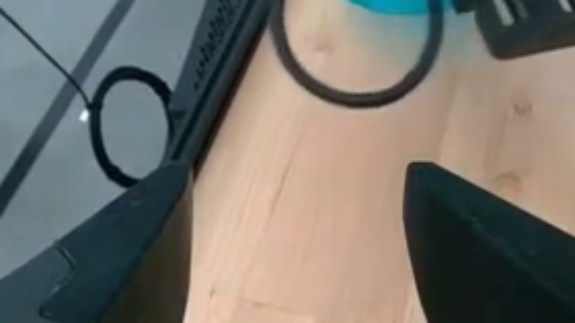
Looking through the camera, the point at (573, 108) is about 398 mm away.
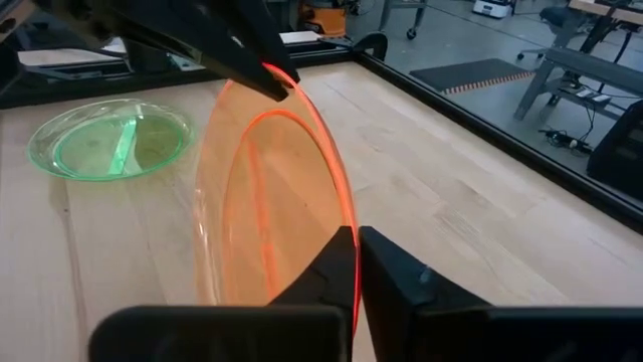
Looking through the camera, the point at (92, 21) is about 114 mm away.
